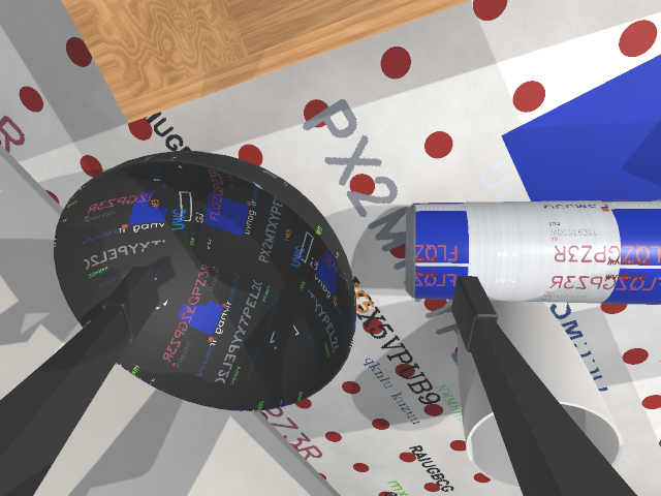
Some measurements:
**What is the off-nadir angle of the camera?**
32 degrees.

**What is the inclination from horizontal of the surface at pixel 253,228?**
0 degrees.

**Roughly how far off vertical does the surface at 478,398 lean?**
0 degrees.

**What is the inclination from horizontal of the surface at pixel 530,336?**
88 degrees.

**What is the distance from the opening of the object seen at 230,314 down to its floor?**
7 cm.

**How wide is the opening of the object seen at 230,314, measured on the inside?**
16 cm.

